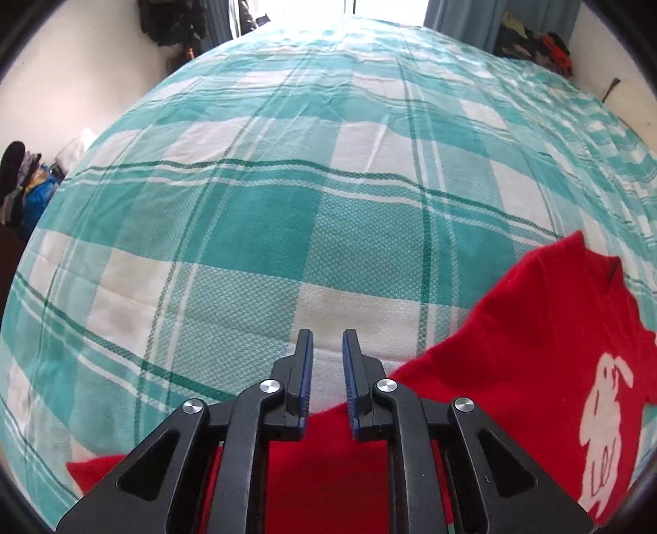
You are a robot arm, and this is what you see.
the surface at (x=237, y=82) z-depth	291 mm
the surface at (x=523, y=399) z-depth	113 mm
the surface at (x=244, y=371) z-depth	134 mm
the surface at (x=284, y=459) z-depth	102 mm
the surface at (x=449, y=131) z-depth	238 mm
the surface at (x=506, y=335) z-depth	136 mm
